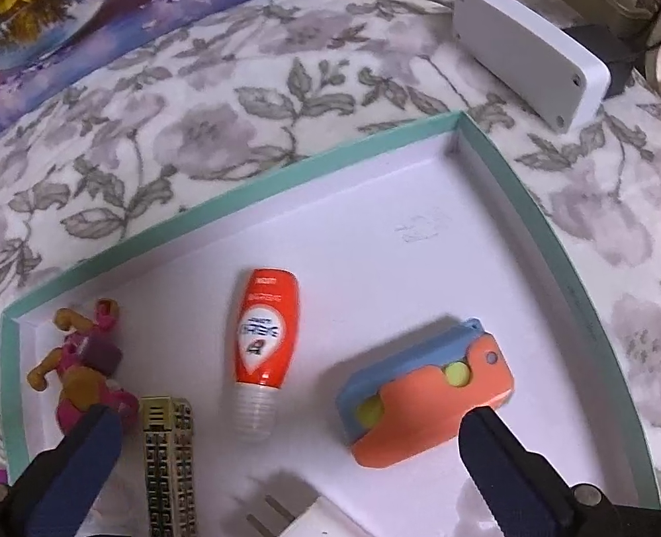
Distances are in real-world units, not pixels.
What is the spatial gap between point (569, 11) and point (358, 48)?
0.709 feet

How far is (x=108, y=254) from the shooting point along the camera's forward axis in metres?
0.194

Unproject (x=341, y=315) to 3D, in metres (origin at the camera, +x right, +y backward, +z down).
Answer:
(0.005, -0.189, 0.022)

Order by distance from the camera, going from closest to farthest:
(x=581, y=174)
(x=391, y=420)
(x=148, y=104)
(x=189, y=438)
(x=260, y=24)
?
(x=391, y=420), (x=189, y=438), (x=581, y=174), (x=148, y=104), (x=260, y=24)

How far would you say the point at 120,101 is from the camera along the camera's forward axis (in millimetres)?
290

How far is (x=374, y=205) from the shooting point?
0.210 meters

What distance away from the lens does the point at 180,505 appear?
146mm

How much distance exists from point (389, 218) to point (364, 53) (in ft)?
0.444

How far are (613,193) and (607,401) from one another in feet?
0.406

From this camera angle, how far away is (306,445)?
167mm

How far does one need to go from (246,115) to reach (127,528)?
0.260 metres

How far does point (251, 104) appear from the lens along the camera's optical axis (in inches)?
10.18

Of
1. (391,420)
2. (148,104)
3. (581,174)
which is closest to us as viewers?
(391,420)

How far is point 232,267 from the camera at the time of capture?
0.679ft

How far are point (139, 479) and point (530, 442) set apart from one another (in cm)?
18.8

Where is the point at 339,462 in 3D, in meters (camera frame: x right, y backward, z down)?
(0.005, -0.162, 0.084)

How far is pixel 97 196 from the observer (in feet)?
0.824

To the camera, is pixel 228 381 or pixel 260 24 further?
pixel 260 24

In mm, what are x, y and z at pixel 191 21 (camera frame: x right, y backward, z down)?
(-127, -325, -243)

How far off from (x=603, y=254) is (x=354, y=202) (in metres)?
0.140

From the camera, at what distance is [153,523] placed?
0.457ft

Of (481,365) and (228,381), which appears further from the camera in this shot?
(228,381)
